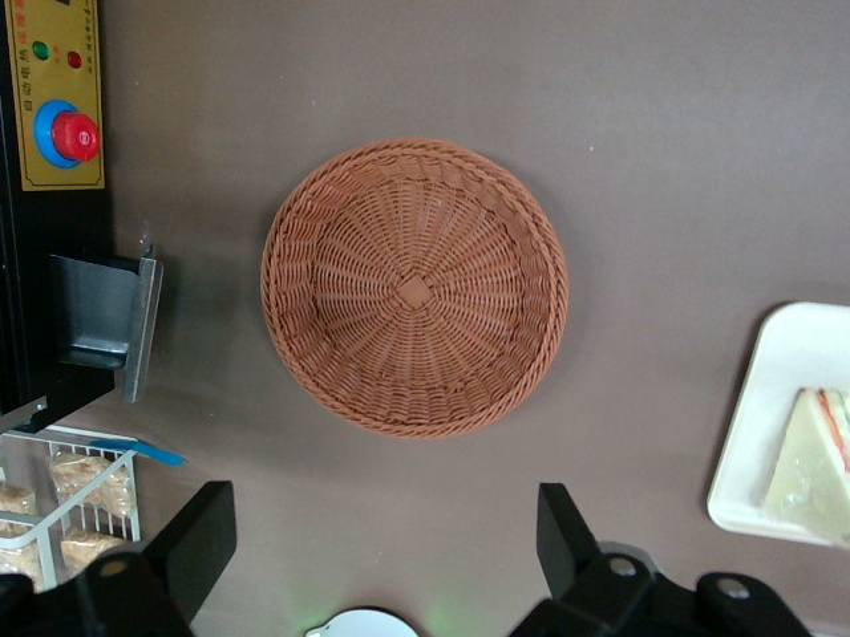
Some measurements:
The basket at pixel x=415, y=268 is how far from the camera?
51.5 centimetres
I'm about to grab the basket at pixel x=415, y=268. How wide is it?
29.1 centimetres
